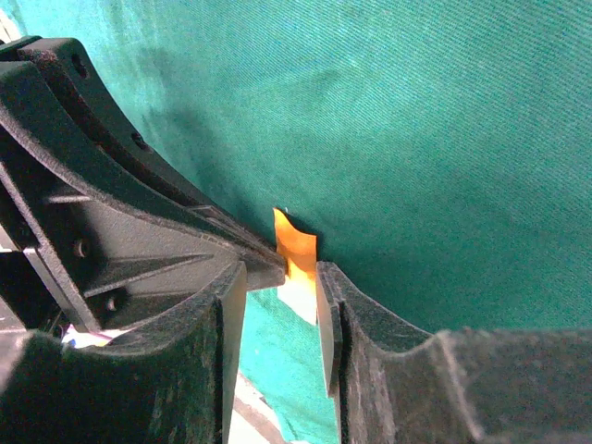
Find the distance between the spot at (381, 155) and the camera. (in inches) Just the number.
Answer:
4.1
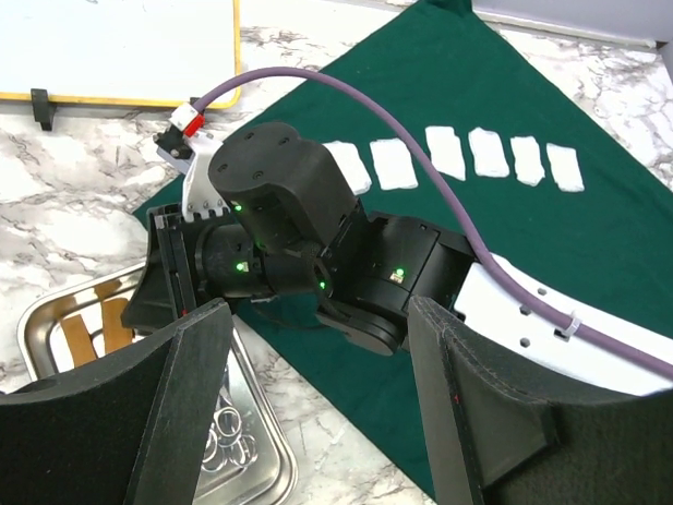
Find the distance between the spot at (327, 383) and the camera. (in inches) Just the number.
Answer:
16.8
